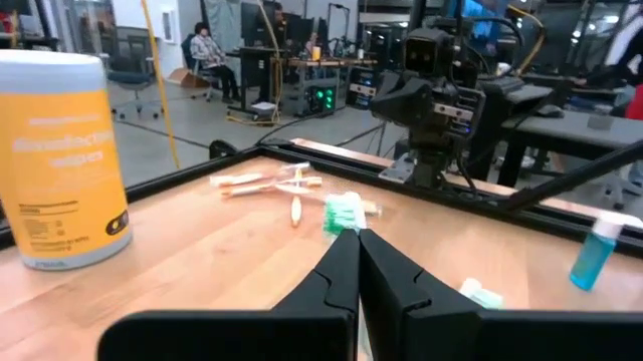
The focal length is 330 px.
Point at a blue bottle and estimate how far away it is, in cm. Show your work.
Position in the image: (599, 245)
Endpoints: (578, 285), (614, 214)
Span in pixels = sqrt((614 - 578)^2 + (285 - 214)^2) = 80 px
Actual span ≈ 9.5 cm
Distance from the camera = focal length * actual span / span in pixels = 330 * 9.5 / 80 = 39.2 cm
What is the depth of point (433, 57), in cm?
39.3
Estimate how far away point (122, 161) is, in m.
2.906
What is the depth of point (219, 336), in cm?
3.6
